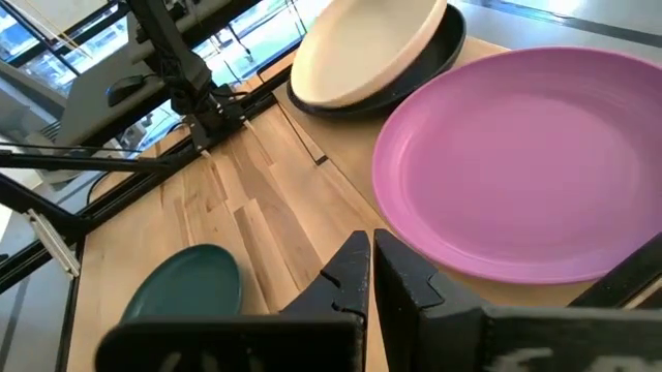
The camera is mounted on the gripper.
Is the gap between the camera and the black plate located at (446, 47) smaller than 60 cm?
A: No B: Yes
B
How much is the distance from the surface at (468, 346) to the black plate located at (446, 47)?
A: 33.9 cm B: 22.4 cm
A
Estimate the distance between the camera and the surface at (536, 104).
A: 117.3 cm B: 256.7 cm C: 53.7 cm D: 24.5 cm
D
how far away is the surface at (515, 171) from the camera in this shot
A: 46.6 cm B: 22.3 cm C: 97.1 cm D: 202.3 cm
B
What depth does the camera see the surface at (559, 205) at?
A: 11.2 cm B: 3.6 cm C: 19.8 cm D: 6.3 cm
C
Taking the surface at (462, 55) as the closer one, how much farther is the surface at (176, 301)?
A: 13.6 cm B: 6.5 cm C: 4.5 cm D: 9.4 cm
A
